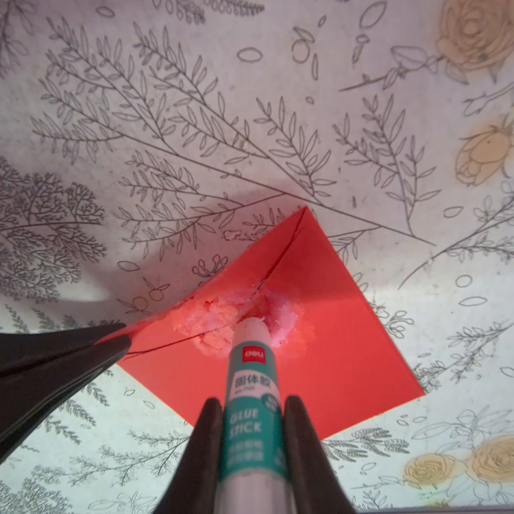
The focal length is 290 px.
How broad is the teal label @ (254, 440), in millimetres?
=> around 15 mm
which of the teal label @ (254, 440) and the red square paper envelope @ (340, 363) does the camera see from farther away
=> the red square paper envelope
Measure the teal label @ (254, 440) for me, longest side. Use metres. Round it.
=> around 0.04 m
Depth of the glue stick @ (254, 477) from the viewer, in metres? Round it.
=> around 0.06 m
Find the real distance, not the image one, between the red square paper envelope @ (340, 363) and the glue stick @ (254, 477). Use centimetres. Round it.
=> around 9 cm
